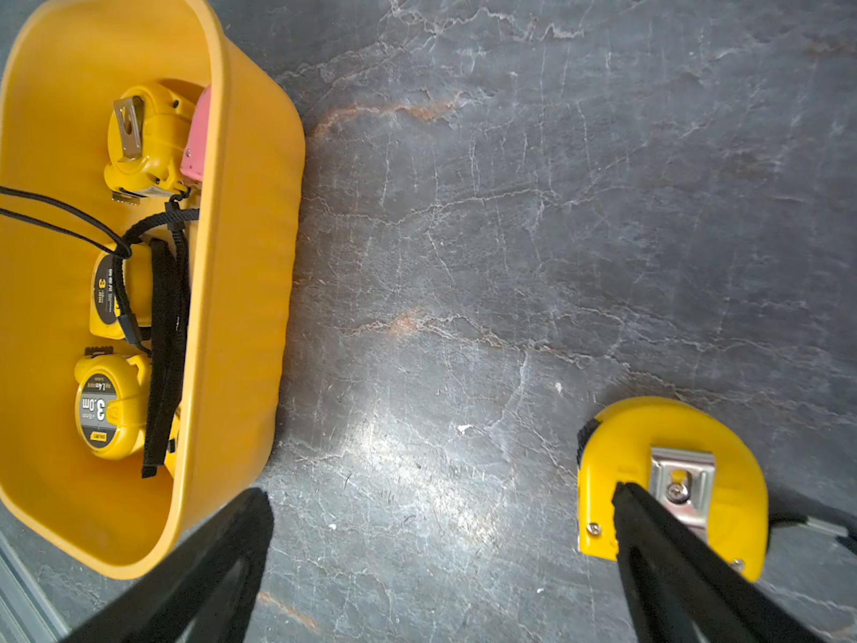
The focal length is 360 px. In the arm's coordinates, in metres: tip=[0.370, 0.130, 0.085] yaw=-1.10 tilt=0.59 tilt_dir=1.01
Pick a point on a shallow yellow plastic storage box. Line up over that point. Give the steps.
Shallow yellow plastic storage box: at (90, 47)
Where the gripper would land: (493, 434)
Gap right in the picture ≈ -0.212 m
Gap up in the picture ≈ 0.185 m
Picture right, in the arm's axes = (cos(yaw), sin(yaw)) = (cos(-1.10), sin(-1.10)) = (0.454, -0.891)
Picture up, in the arm's axes = (-sin(yaw), cos(yaw)) = (0.891, 0.454)
Move = gap right × picture right + gap up × picture up = -0.212 × (0.454, -0.891) + 0.185 × (0.891, 0.454) = (0.069, 0.273) m
Goal = tip + move = (0.370, 0.130) + (0.069, 0.273) = (0.439, 0.403) m
Length of the move = √(0.069² + 0.273²) = 0.282 m
Already lined up (within 0.02 m)? 0.282 ≥ 0.02, so no
